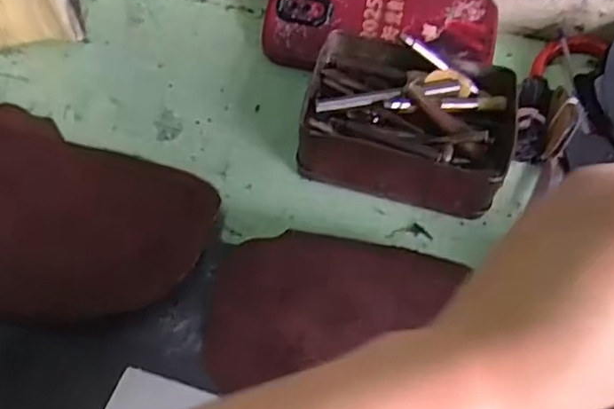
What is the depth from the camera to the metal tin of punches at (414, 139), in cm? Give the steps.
Opposite edges: (303, 101), (513, 151)
Actual span across the view ≈ 13.7 cm
Span in the image = sqrt((513 - 303)^2 + (151 - 101)^2) = 216 px
Focal length ≈ 610 px
Depth = focal length * actual span / span in the image = 610 * 13.7 / 216 = 38.7 cm
